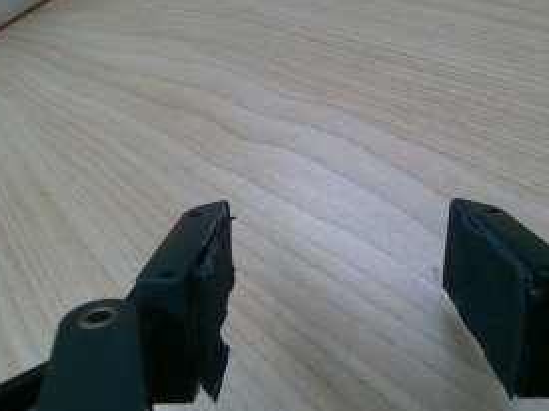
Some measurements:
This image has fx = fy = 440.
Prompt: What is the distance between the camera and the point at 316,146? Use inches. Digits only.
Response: 6.3

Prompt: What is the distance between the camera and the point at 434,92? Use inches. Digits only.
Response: 6.4

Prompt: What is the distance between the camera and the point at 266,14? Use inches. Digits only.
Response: 9.1

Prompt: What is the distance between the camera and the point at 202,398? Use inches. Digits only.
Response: 4.6

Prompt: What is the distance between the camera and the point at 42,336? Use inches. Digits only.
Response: 5.7

